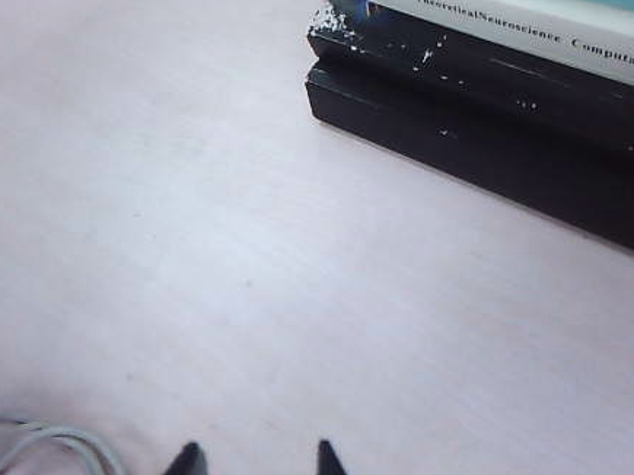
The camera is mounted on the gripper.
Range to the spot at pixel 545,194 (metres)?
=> 0.249 m from the camera.
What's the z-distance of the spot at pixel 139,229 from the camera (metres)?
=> Close to 0.314 m.
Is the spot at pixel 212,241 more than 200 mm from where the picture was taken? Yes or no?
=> Yes.
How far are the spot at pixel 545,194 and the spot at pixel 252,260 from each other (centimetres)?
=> The distance is about 12.4 cm.
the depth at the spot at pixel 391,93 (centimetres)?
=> Somewhere near 27.2 cm.
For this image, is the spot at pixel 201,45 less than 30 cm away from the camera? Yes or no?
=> No.
